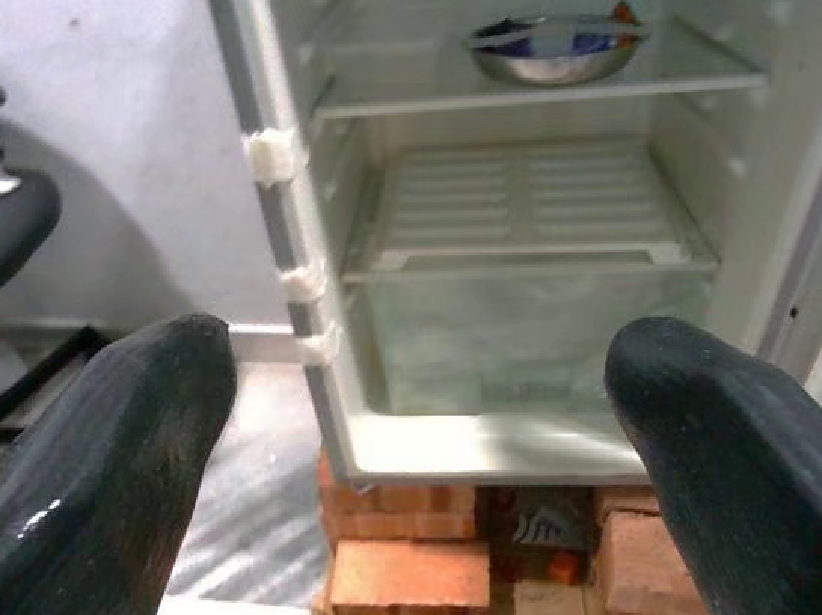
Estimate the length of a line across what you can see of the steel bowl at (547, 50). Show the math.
True span ≈ 14.4 cm
Endpoints: (468, 50), (635, 50)
Span in the image = 635 - 468 = 167 px
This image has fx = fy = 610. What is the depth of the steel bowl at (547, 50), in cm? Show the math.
Distance = focal length · true span / span in the image = 610 · 14.4 / 167 = 52.6 cm
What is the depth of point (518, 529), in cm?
91.4
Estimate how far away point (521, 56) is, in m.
0.534
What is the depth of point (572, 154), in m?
0.779
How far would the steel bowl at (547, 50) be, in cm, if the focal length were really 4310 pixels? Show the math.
Distance = focal length · true span / span in the image = 4310 · 14.4 / 167 = 371.6 cm
